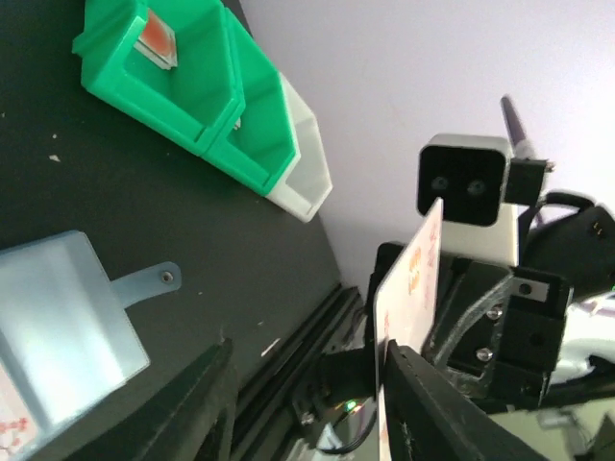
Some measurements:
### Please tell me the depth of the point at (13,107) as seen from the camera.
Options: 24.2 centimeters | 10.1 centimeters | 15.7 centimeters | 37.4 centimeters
24.2 centimeters

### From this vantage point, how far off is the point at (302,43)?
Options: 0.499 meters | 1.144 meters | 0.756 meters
0.756 meters

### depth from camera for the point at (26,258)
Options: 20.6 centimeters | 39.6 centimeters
20.6 centimeters

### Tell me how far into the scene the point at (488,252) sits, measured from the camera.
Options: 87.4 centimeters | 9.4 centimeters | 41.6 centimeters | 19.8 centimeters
19.8 centimeters

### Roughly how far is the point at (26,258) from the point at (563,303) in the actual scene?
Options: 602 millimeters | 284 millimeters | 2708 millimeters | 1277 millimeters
284 millimeters

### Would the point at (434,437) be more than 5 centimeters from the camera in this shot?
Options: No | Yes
Yes

